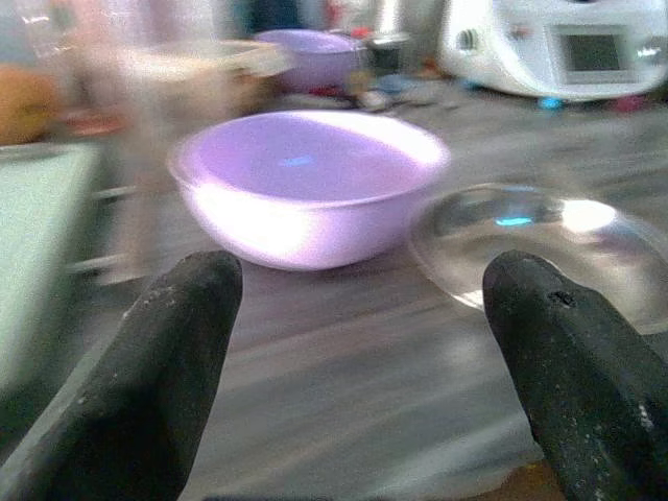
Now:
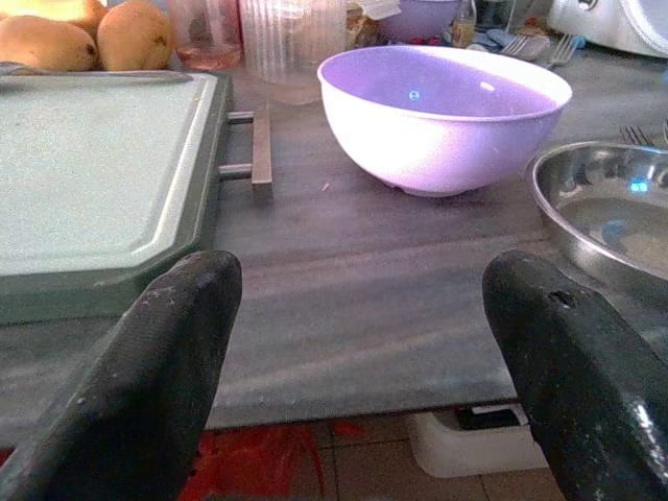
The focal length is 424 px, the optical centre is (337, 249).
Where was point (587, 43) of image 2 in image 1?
[474, 85]
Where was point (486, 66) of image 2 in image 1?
[369, 131]
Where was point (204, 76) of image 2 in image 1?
[80, 147]
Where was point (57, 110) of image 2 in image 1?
out of view
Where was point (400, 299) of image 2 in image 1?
[276, 404]
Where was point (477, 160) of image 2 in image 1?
[350, 240]
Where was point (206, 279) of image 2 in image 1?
on the gripper
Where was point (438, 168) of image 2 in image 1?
[313, 251]
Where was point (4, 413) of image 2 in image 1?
out of view
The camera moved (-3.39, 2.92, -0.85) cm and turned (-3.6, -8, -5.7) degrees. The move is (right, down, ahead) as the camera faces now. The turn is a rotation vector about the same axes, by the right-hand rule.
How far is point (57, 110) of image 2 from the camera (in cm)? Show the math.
In image 1: out of view, so can't triangulate
Depth ≈ 30.6 cm
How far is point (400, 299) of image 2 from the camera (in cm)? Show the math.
In image 1: (276, 404)
Lens distortion: small
Without the rotation = (276, 404) rotated by (3.6, 8, 5.7) degrees = (323, 369)
Parallax in x = 323 − 400 = -77 px
Pixels from centre = 323 − 337 = -14 px
Depth = (focal length × move right − pixels from centre × move ahead) / parallax = (424 × (-3.39) − (-14) × (-0.85)) / (-77) = (-1437.36 − 11.9) / (-77) = -1449.26 / (-77) = 18.8 cm
